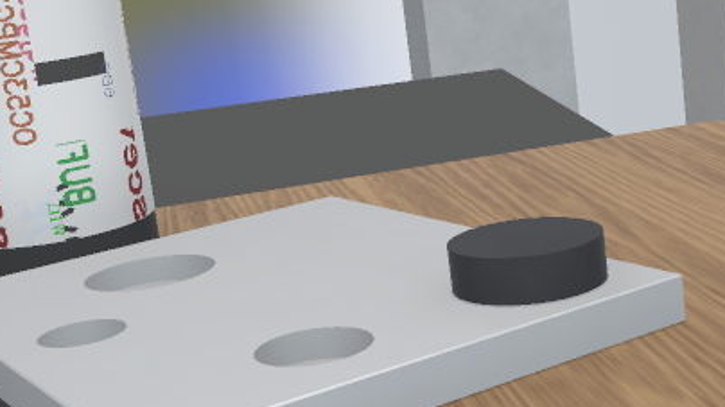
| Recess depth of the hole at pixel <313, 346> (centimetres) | 0.8 cm |
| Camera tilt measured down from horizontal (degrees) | 12° |
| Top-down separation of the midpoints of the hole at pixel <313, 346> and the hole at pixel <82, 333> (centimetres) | 7.2 cm |
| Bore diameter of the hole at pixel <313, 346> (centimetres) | 2.8 cm |
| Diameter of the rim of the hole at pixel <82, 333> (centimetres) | 2.3 cm |
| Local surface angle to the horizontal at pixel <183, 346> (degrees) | 0° |
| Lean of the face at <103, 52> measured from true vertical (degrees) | 0° |
